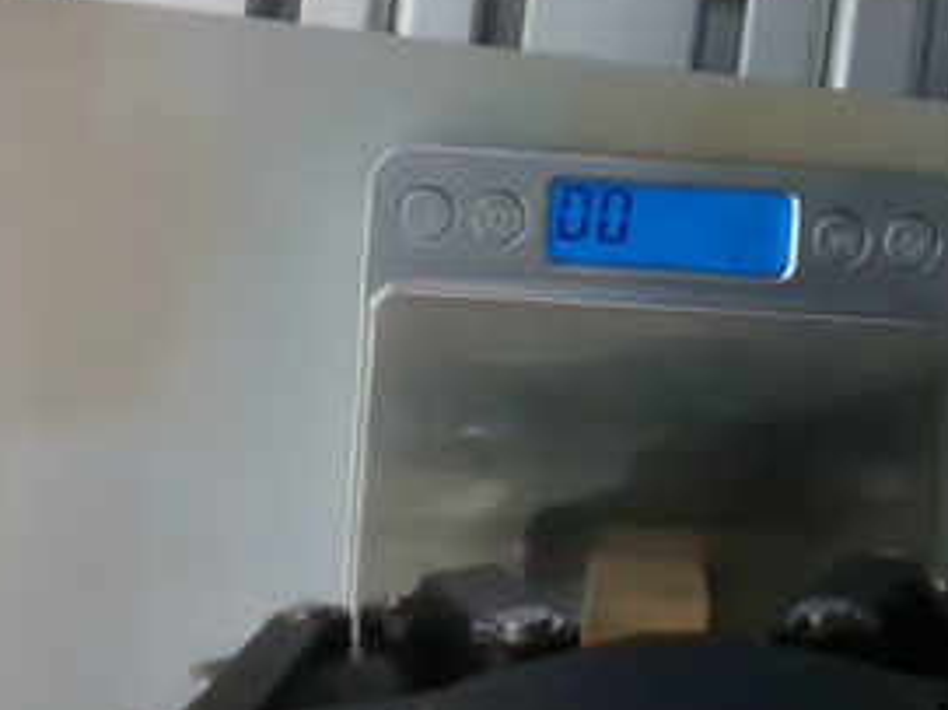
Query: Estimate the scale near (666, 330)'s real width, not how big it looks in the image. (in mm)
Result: Around 64 millimetres
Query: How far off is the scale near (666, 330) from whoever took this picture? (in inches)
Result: Around 10.5 inches
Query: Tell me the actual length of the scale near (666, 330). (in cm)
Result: Around 9.9 centimetres
